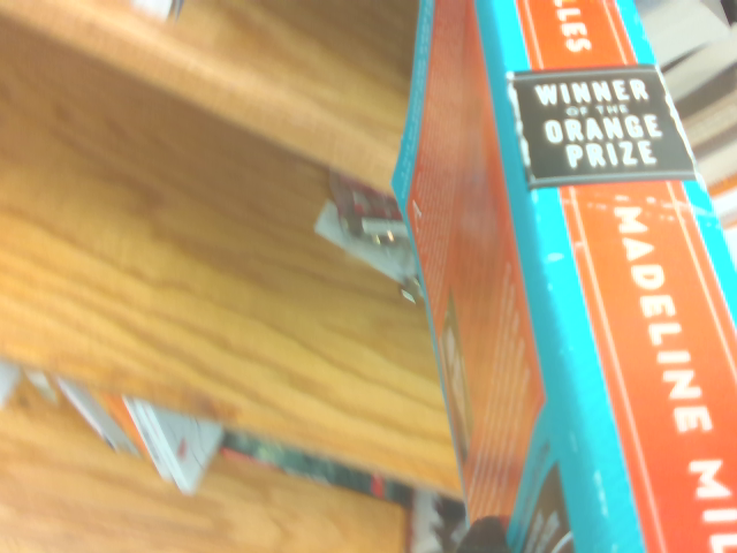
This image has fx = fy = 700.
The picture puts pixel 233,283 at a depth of six hundred seventy millimetres.
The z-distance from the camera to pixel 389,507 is one thousand one millimetres.
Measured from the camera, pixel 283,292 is six hundred eighty-four millimetres away.
